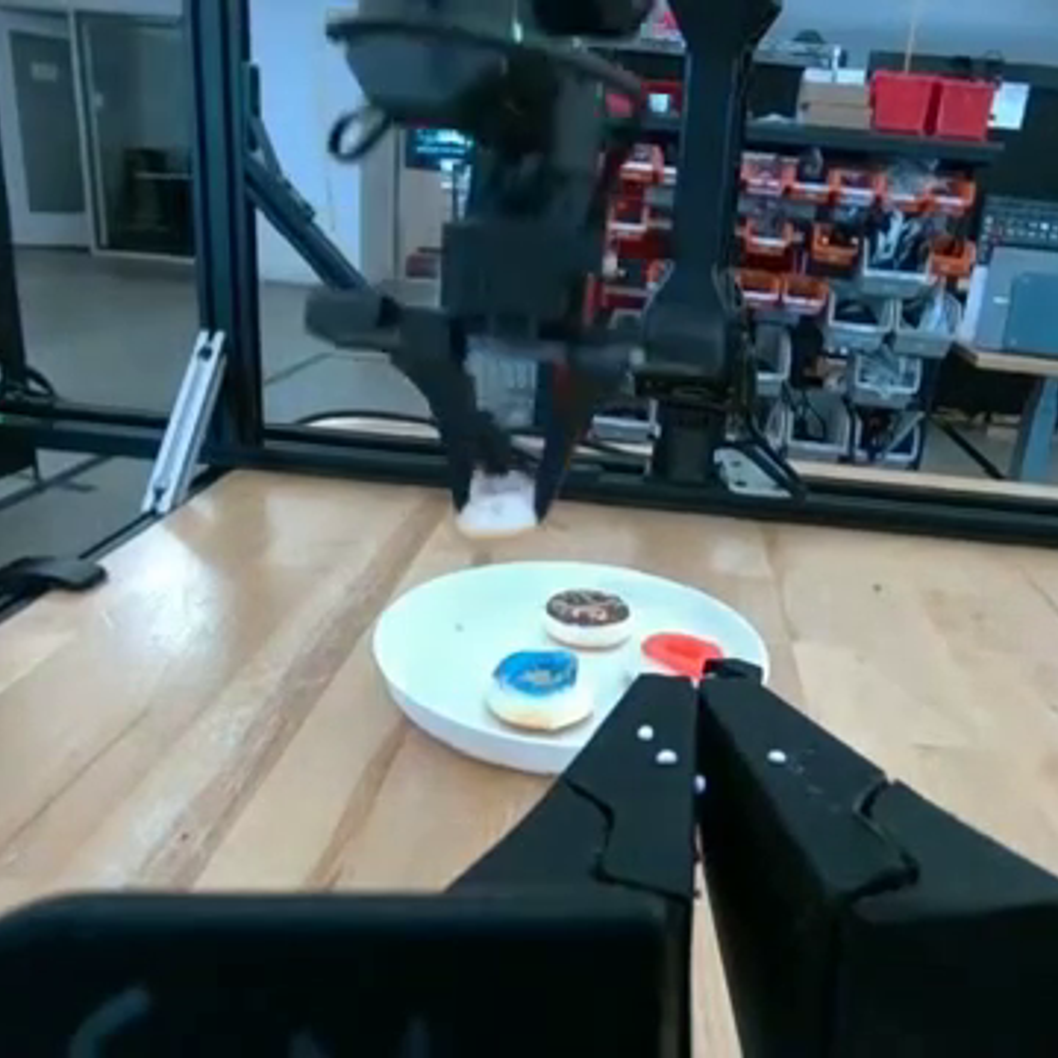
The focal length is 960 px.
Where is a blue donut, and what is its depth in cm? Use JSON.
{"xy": [539, 674], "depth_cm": 44.4}
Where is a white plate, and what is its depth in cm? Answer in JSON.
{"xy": [465, 618], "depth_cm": 51.4}
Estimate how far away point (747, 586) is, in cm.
61.7
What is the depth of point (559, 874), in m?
0.060
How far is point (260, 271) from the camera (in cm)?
72.3
